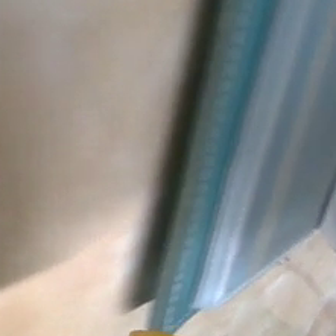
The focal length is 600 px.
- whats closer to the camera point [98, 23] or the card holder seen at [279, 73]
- Point [98, 23].
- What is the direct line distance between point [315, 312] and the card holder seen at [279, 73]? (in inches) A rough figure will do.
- 7 in.
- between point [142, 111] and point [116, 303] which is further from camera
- Point [116, 303].
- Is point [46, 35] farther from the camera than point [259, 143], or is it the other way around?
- Point [259, 143].
